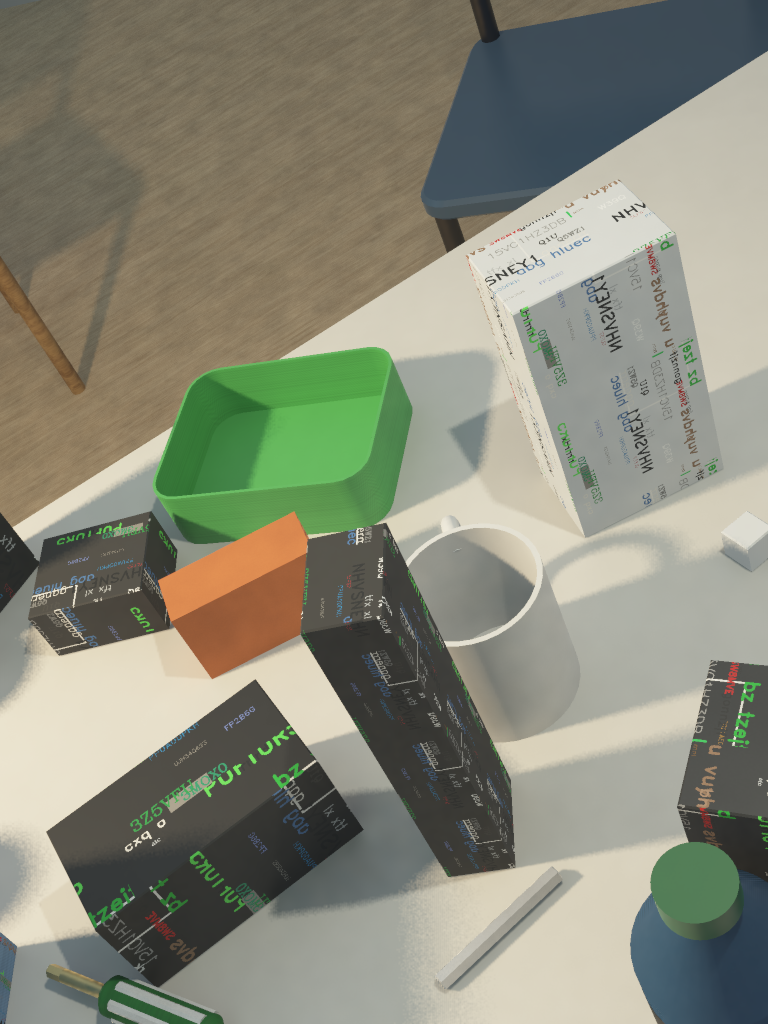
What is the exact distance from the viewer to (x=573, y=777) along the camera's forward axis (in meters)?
0.684

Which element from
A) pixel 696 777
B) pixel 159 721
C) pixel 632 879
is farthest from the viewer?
pixel 159 721

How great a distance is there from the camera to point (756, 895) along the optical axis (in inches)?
18.59

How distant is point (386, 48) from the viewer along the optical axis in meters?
3.025

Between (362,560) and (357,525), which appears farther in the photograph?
(357,525)

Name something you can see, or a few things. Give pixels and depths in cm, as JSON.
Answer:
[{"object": "mug", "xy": [483, 598], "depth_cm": 74.2}, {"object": "box", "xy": [407, 697], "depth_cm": 55.5}]

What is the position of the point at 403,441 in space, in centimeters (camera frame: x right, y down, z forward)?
(1.3, -4.8, 89.2)

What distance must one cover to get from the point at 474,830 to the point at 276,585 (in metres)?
0.211

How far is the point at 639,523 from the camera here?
0.783m

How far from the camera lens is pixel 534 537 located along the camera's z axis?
803mm

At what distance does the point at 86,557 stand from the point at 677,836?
0.419 meters

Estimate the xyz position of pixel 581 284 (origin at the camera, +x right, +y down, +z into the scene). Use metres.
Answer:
(0.100, -0.115, 0.670)

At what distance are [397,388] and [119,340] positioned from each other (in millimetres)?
1782

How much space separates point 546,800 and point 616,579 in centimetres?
14.5

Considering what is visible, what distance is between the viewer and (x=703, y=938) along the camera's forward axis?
1.476 ft

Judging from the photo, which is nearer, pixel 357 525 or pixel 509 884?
pixel 509 884

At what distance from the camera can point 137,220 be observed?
2.866 m

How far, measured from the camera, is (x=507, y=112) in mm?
1792
